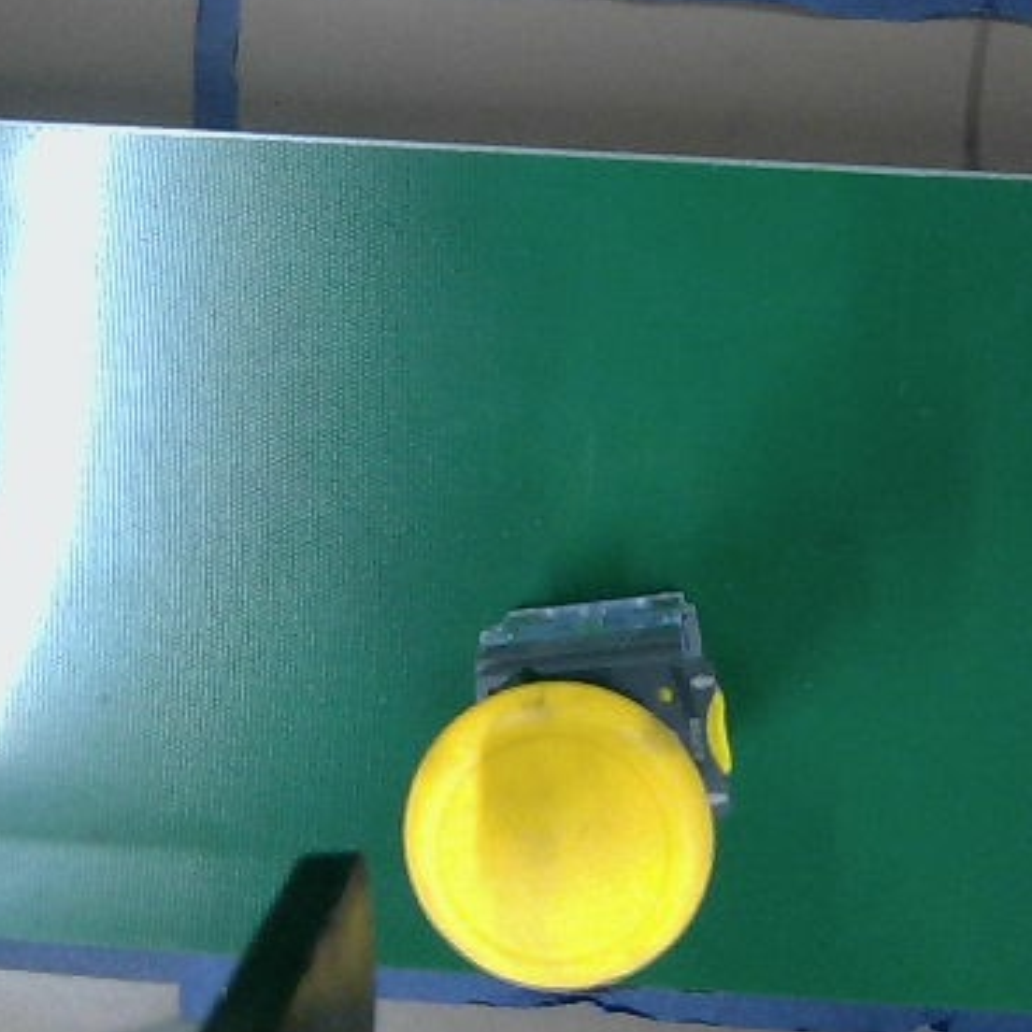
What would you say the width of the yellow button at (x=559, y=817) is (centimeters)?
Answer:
4.0 cm
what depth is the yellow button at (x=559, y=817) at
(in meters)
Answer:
0.166 m
